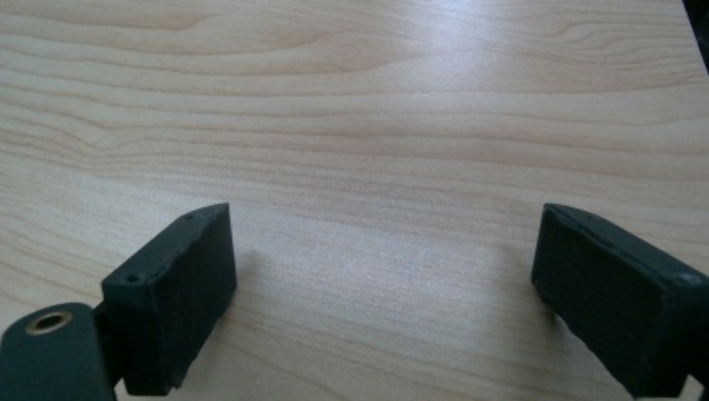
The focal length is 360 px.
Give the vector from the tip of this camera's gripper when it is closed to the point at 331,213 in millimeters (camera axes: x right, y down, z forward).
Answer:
(-15, -3, -1)

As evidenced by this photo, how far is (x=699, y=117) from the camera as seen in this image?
0.129 meters

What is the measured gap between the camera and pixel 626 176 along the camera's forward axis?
0.386 feet

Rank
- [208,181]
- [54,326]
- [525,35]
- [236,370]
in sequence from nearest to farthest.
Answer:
[54,326] → [236,370] → [208,181] → [525,35]

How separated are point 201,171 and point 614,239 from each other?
0.113 meters

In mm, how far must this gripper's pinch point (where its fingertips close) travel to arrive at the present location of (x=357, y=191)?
12

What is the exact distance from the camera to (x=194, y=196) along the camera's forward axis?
0.375 feet

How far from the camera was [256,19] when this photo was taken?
0.154 meters

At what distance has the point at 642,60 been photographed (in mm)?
142

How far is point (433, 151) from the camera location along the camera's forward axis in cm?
12.2

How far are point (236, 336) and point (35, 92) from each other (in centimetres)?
12.3

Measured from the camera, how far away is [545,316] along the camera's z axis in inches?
3.82

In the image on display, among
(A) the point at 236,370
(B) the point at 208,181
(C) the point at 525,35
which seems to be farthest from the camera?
(C) the point at 525,35

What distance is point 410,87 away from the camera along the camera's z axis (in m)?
0.136

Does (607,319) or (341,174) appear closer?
(607,319)

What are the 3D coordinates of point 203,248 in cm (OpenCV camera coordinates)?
(-3.1, 1.0, 7.4)

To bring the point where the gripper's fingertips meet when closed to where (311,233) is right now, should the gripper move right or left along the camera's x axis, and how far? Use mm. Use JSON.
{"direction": "left", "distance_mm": 21}

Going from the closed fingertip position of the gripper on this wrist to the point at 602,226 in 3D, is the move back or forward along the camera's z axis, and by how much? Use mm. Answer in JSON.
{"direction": "back", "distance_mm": 38}

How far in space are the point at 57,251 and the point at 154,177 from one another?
3.4cm

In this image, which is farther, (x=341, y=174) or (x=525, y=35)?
(x=525, y=35)

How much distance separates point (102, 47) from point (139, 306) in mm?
136

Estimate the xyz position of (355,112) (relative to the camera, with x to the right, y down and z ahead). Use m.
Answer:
(0.001, -0.031, 0.130)

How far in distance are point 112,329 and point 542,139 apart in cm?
13.0

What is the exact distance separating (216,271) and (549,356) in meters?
0.085

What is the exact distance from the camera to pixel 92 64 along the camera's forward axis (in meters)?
0.142

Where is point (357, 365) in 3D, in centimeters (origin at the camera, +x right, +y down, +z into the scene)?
(0.1, 4.2, 9.2)

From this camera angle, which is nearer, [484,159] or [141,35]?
[484,159]
